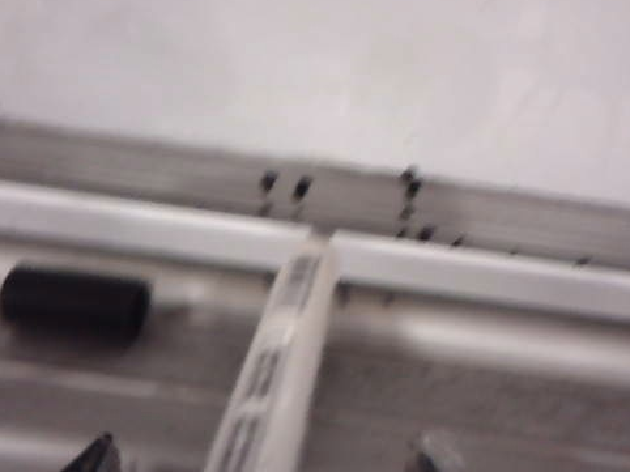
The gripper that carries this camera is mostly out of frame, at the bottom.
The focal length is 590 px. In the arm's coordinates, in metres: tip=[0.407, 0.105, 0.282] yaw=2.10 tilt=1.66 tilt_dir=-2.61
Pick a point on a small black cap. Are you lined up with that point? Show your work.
Small black cap: pixel (75, 300)
Going straight down, the gripper lands at: (260, 460)
Error right in the image ~ -0.051 m
Error up in the image ~ 0.052 m
Image right, in the arm's axes = (cos(yaw), sin(yaw)) = (cos(2.10), sin(2.10)) = (-0.505, 0.863)
Image up, in the arm's axes = (-sin(yaw), cos(yaw)) = (-0.863, -0.505)
Move = error right * image right + error up * image up = -0.051 * (-0.505, 0.863) + 0.052 * (-0.863, -0.505) = (-0.019, -0.070) m
New position = tip + move = (0.407, 0.105) + (-0.019, -0.070) = (0.388, 0.035) m
Distance to move = sqrt((-0.019)**2 + (-0.070)**2) = 0.073 m
Lined up (within 0.02 m)? 0.073 >= 0.02, so no
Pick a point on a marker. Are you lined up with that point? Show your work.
Marker: pixel (271, 403)
Going straight down, the gripper lands at: (260, 460)
Error right in the image ~ 0.000 m
Error up in the image ~ 0.013 m
Image right, in the arm's axes = (cos(yaw), sin(yaw)) = (cos(2.10), sin(2.10)) = (-0.505, 0.863)
Image up, in the arm's axes = (-sin(yaw), cos(yaw)) = (-0.863, -0.505)
Move = error right * image right + error up * image up = 0.000 * (-0.505, 0.863) + 0.013 * (-0.863, -0.505) = (-0.011, -0.007) m
New position = tip + move = (0.407, 0.105) + (-0.011, -0.007) = (0.396, 0.098) m
Distance to move = sqrt((-0.011)**2 + (-0.007)**2) = 0.013 m
Lined up (within 0.02 m)? 0.013 < 0.02, so yes
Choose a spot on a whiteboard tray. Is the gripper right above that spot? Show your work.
Whiteboard tray: pixel (570, 351)
Going straight down, the gripper lands at: (260, 460)
Error right in the image ~ 0.075 m
Error up in the image ~ 0.059 m
Image right, in the arm's axes = (cos(yaw), sin(yaw)) = (cos(2.10), sin(2.10)) = (-0.505, 0.863)
Image up, in the arm's axes = (-sin(yaw), cos(yaw)) = (-0.863, -0.505)
Move = error right * image right + error up * image up = 0.075 * (-0.505, 0.863) + 0.059 * (-0.863, -0.505) = (-0.089, 0.035) m
New position = tip + move = (0.407, 0.105) + (-0.089, 0.035) = (0.318, 0.140) m
Distance to move = sqrt((-0.089)**2 + 0.035**2) = 0.096 m
Lined up (within 0.02 m)? 0.096 >= 0.02, so no
